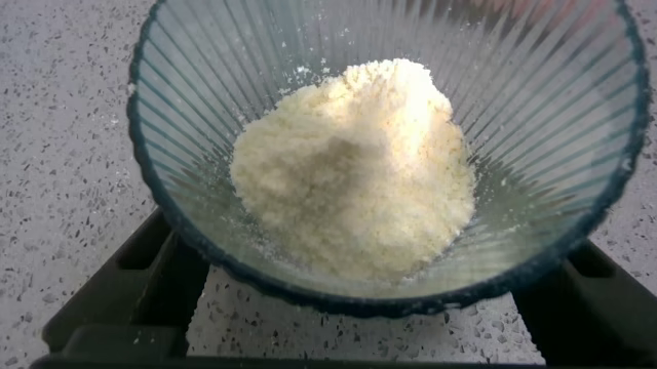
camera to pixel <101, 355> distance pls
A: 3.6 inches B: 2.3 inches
B: 2.3 inches
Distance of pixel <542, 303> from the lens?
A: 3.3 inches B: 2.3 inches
A: 3.3 inches
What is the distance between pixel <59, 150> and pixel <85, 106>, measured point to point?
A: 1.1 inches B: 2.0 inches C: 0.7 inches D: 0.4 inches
A: 1.1 inches
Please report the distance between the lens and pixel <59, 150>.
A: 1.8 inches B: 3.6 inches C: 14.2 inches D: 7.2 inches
D: 7.2 inches
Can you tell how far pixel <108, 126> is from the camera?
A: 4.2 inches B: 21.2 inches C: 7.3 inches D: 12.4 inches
C: 7.3 inches
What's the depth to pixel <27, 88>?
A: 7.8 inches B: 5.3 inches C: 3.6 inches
A: 7.8 inches
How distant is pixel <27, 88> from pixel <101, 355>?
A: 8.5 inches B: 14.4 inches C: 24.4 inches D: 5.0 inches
A: 8.5 inches
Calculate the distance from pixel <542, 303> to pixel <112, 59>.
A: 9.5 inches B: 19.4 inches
A: 9.5 inches
